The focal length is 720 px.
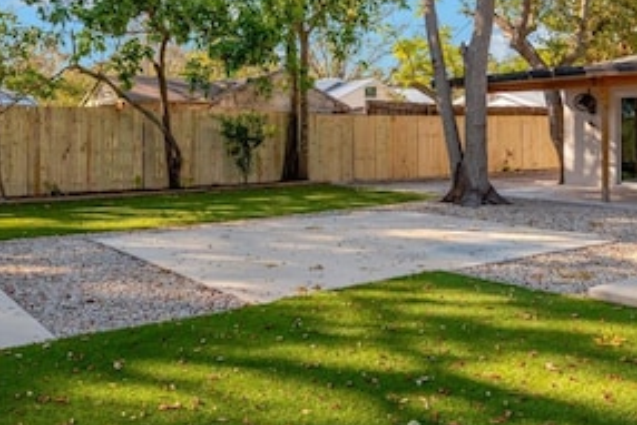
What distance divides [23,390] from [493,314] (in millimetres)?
2864

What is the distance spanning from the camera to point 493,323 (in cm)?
460

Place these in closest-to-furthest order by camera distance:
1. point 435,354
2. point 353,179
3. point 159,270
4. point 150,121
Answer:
point 435,354, point 159,270, point 150,121, point 353,179

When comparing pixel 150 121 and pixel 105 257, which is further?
pixel 150 121

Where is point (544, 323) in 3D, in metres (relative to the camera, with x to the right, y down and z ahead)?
(1.41, 0.68, 4.58)

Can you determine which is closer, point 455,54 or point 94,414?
point 94,414

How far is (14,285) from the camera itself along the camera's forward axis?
575 cm

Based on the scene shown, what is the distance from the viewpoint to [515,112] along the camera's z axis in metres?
19.9

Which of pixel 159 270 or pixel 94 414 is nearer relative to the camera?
pixel 94 414

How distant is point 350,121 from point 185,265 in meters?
10.6

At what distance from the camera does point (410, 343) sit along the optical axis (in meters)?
4.21

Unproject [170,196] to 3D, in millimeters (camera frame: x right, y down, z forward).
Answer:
(-2674, -316, 13018)

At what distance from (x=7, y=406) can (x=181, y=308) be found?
185cm

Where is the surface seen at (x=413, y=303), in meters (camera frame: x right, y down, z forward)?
(0.66, 0.62, 5.11)

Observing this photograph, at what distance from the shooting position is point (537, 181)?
1644 centimetres

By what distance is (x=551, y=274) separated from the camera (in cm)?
610

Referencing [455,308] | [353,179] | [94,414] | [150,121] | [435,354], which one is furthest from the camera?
[353,179]

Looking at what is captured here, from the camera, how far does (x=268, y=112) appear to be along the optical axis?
15.7 meters

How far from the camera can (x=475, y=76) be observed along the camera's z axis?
1160 centimetres

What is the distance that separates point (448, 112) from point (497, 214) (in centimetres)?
246

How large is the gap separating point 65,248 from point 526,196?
8258 mm

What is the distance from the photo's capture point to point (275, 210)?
10.9m

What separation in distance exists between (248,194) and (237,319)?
8829 millimetres
